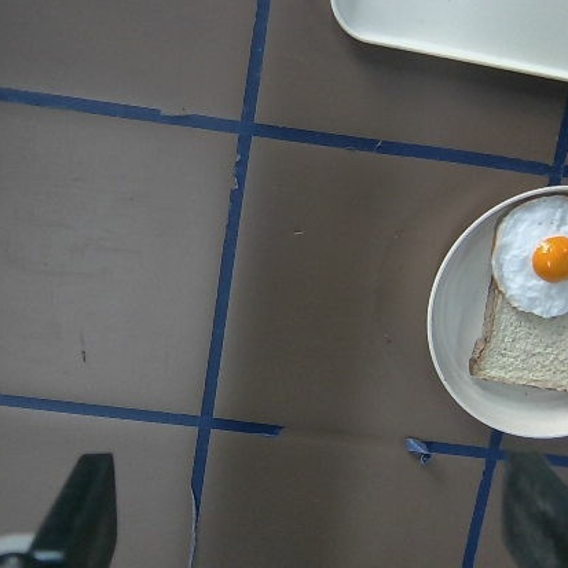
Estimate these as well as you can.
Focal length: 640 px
Which side of the gripper jaws is the plate at x=512, y=409 on in the image, right or left?
right
Compared to the plate at x=512, y=409, is the egg down or up on screen?
up
With respect to the picture, does the bread head down or up to reach the egg?
up
Is the egg offset to the left relative to the end effector?
Nope.
